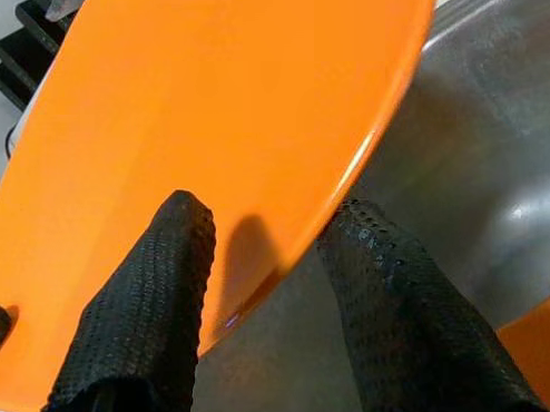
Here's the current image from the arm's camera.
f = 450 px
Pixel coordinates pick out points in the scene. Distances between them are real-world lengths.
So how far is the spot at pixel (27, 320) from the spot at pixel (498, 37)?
32.2 cm

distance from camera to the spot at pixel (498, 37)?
29.5 cm

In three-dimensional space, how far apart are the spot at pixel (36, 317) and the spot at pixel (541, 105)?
33.4 cm

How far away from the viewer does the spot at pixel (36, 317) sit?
18.6 cm

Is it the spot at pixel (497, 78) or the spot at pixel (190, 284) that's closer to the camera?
The spot at pixel (190, 284)

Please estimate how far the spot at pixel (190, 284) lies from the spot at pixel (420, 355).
3.6 cm

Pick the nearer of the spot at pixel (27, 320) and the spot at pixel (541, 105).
The spot at pixel (27, 320)

